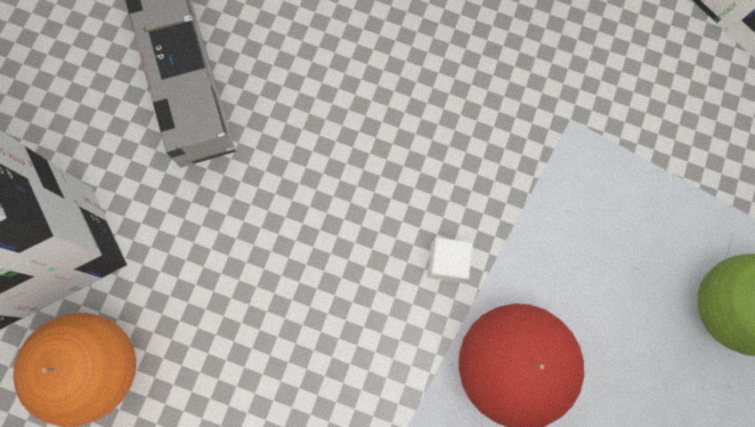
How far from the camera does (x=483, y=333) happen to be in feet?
1.218

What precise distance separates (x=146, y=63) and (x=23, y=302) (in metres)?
0.175

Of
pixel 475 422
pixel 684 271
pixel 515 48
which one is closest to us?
pixel 475 422

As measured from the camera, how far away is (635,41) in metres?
0.481

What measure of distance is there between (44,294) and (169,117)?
0.455ft

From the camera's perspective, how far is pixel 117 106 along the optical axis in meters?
0.451

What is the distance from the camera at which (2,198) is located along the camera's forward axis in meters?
0.281

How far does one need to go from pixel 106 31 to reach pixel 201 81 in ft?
0.354

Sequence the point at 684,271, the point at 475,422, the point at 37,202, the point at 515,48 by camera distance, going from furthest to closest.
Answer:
the point at 515,48, the point at 684,271, the point at 475,422, the point at 37,202

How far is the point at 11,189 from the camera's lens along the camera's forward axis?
11.65 inches

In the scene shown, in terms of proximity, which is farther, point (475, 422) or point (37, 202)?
point (475, 422)

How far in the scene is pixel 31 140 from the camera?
0.443m

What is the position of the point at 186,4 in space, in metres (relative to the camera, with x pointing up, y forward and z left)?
(0.148, 0.431, 0.135)

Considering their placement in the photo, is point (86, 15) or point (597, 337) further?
point (86, 15)

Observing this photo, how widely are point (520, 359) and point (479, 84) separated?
0.710 feet

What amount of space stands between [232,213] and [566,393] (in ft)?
0.825

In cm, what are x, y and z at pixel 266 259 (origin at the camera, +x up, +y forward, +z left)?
(-3.2, 43.1, 7.8)

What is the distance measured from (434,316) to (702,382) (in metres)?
0.191

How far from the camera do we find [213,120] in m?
0.413

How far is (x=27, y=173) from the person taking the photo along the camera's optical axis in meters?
0.328

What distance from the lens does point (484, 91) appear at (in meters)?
0.466

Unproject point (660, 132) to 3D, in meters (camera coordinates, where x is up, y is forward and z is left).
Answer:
(0.061, 0.465, -0.215)
